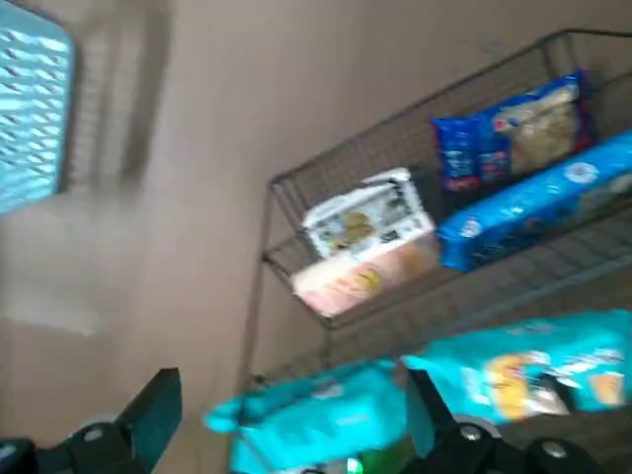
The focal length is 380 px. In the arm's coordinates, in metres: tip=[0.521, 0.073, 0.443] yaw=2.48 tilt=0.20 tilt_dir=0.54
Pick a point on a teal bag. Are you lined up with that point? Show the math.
Teal bag: at (317, 420)
Going straight down, the gripper lands at: (334, 188)
Gap right in the image ~ 0.004 m
Gap up in the image ~ -0.072 m
Image right, in the arm's axes = (cos(yaw), sin(yaw)) = (cos(2.48), sin(2.48)) = (-0.789, 0.614)
Image up, in the arm's axes = (-sin(yaw), cos(yaw)) = (-0.614, -0.789)
Move = gap right * image right + gap up * image up = 0.004 * (-0.789, 0.614) + (-0.072) * (-0.614, -0.789) = (0.041, 0.059) m
New position = tip + move = (0.521, 0.073) + (0.041, 0.059) = (0.562, 0.132) m
Distance to move = sqrt(0.041**2 + 0.059**2) = 0.072 m
Lined up (within 0.02 m)? 0.072 >= 0.02, so no
